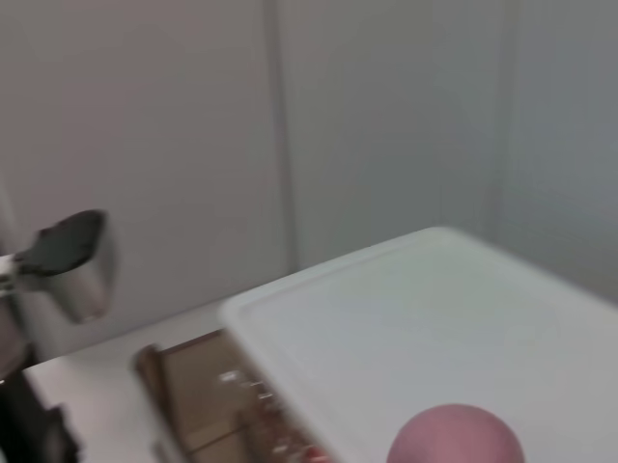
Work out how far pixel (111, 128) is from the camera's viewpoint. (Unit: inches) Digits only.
27.3
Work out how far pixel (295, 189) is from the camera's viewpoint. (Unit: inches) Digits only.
33.2
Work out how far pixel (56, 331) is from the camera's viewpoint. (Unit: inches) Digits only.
30.0
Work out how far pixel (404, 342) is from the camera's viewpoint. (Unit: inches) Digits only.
17.7
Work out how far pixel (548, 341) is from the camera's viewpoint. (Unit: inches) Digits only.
17.6
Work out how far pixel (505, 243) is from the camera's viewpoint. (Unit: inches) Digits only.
36.4
